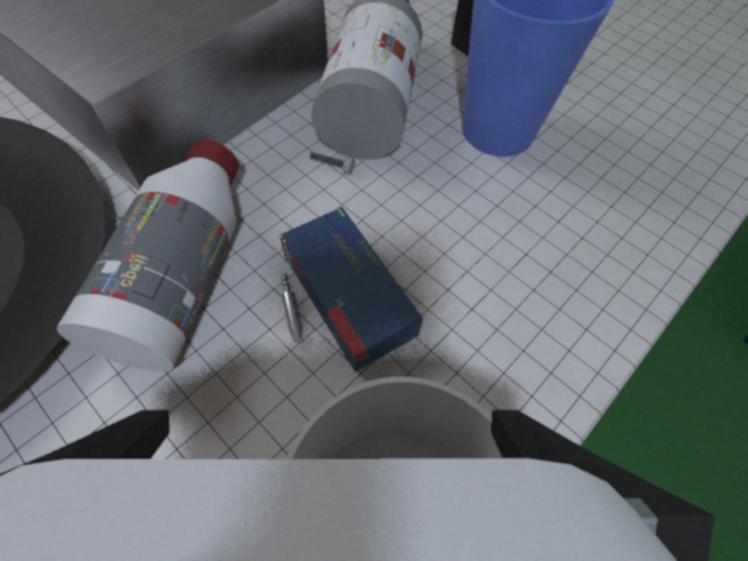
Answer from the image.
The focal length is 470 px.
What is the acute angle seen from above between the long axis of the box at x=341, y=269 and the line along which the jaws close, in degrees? 59 deg.
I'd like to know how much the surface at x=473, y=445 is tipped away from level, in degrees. 89 deg.
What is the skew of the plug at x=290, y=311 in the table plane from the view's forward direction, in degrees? 18 deg.
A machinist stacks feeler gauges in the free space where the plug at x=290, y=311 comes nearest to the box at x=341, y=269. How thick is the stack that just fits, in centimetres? 0.5 cm.
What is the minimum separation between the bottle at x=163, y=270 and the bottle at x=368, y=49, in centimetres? 5.6 cm.
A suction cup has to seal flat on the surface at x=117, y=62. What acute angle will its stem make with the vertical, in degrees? 0 deg.
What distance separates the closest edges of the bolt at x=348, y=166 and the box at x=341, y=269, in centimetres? 4.3 cm.
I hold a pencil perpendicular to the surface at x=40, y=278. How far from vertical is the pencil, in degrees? 18 deg.
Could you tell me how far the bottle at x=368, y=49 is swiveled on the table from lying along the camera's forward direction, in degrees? 7 deg.
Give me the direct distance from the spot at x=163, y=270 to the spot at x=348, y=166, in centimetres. 14.2 cm.
